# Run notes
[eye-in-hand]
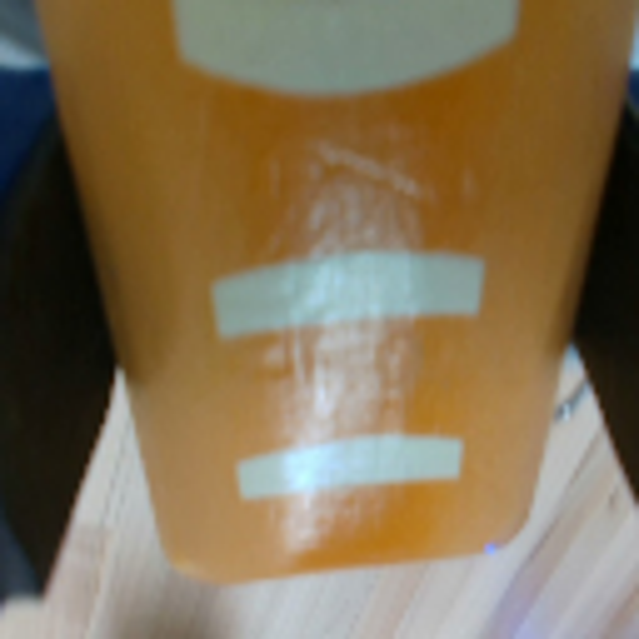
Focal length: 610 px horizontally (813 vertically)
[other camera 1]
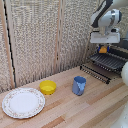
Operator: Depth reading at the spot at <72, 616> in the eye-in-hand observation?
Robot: 14.8 inches
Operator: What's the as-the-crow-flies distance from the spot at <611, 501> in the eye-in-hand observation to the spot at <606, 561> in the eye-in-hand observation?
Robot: 2.0 inches
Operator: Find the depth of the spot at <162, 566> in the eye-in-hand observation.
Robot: 14.5 inches
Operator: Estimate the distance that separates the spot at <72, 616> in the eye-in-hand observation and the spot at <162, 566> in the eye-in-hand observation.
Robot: 2.4 inches
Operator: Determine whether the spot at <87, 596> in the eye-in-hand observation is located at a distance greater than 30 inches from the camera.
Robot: no
